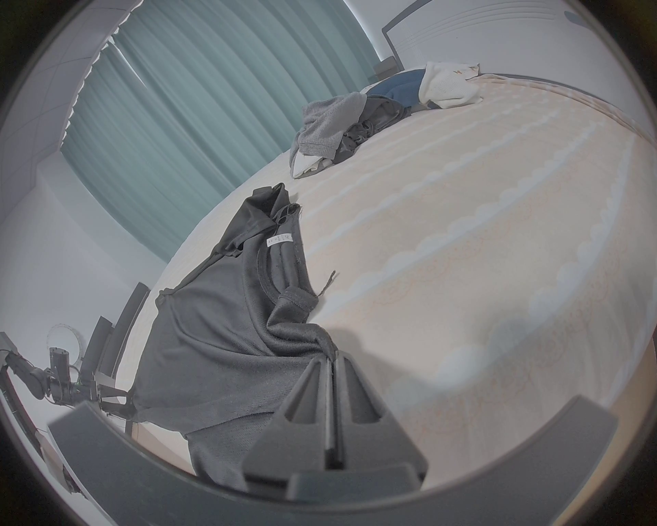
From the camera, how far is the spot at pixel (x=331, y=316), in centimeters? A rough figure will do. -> 13
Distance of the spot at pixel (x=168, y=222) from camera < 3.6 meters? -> yep
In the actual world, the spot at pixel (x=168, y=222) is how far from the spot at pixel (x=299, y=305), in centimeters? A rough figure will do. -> 242
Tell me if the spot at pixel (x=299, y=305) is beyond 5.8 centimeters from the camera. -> yep
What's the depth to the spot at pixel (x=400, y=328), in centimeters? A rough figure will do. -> 10
